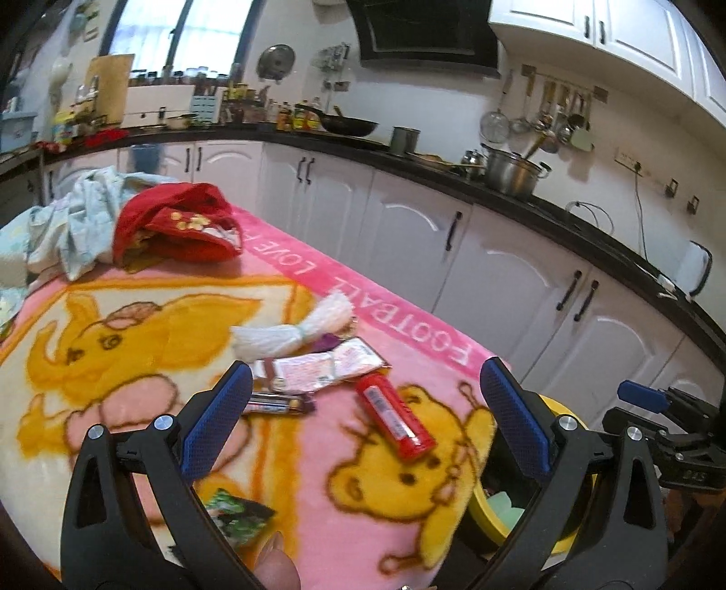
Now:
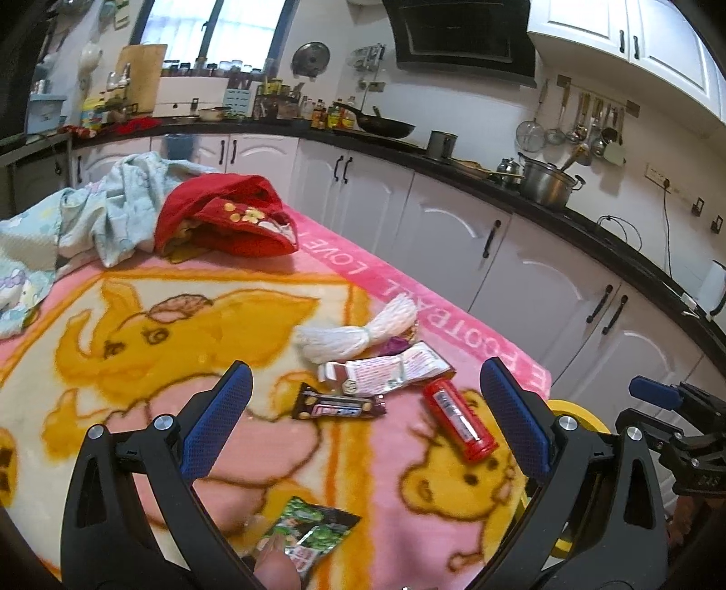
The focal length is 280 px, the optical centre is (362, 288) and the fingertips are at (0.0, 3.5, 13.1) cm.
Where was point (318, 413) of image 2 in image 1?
[247, 410]
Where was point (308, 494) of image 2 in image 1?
[234, 487]
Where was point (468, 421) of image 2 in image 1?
[401, 417]
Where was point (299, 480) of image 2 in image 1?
[228, 474]
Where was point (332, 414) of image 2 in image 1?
[260, 410]
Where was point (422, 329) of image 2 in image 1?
[364, 325]
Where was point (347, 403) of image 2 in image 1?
[274, 400]
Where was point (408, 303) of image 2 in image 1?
[341, 299]
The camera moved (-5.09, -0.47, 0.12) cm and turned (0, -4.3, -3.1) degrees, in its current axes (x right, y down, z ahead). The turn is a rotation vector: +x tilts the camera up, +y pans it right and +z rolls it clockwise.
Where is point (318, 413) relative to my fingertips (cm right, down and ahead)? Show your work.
Same point in image 1: (247, 410)
Lens distortion: too large to triangulate
Depth ≈ 21.1 cm
Right of the camera ≈ -3.6 cm
Down from the camera ≈ 10.2 cm
Offset = (right, down, depth) - fingertips = (-3.6, 10.2, 21.1) - (0.0, 3.5, 13.1) = (-3.6, 6.7, 8.0) cm
Between the fingers? no
